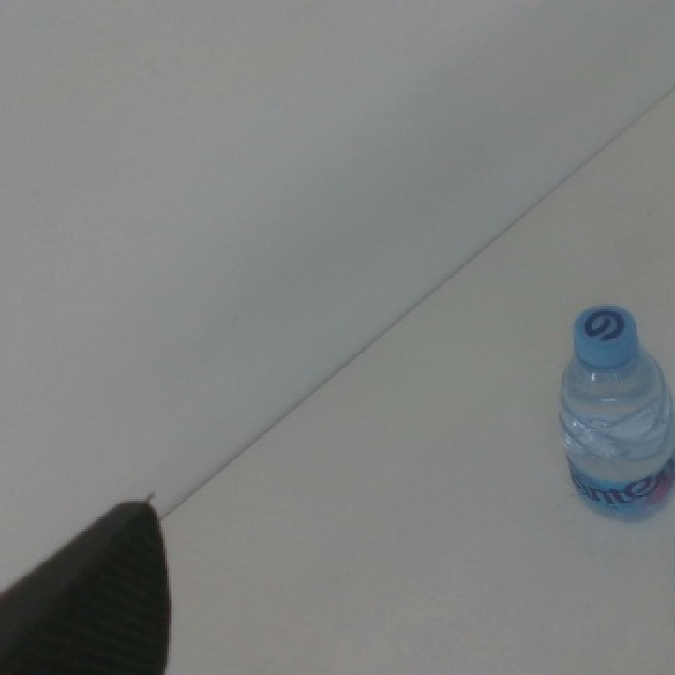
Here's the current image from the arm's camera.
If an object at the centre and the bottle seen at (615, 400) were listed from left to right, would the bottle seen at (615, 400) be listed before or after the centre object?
After
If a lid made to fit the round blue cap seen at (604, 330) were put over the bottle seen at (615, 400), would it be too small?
Yes
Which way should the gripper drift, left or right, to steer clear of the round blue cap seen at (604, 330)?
Left
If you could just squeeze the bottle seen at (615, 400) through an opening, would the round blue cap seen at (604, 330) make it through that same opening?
Yes
